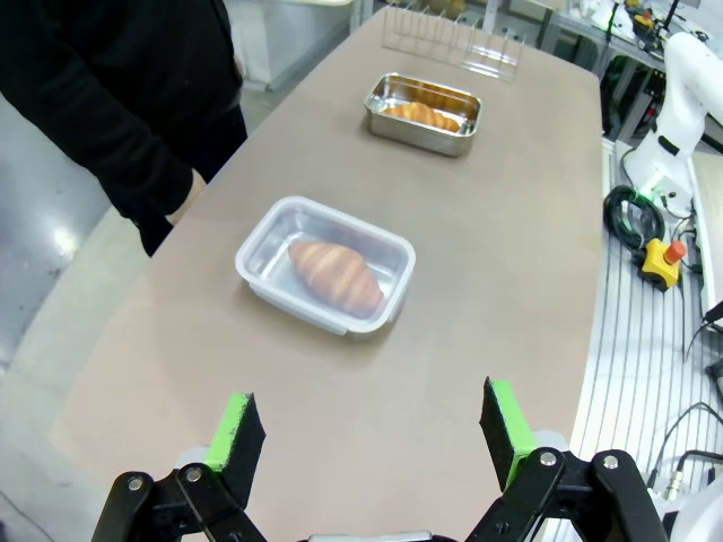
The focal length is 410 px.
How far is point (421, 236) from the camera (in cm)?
56.0
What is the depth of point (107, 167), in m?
0.453
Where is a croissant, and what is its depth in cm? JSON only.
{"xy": [334, 271], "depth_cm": 47.3}
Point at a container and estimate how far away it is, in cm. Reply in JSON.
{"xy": [297, 219], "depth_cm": 53.2}
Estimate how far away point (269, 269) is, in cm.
52.5
